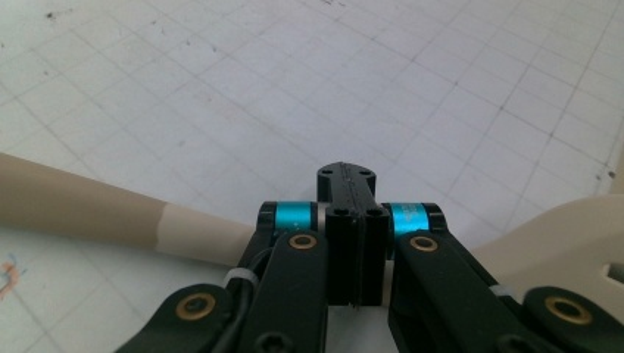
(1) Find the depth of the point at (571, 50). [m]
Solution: 0.172 meters
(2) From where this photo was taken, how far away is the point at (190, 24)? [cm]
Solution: 16.7 centimeters
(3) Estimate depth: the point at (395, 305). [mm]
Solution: 67 millimeters
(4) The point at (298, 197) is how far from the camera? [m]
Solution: 0.120 meters
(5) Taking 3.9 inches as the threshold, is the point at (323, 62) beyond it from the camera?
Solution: yes
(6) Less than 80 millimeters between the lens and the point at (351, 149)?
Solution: no
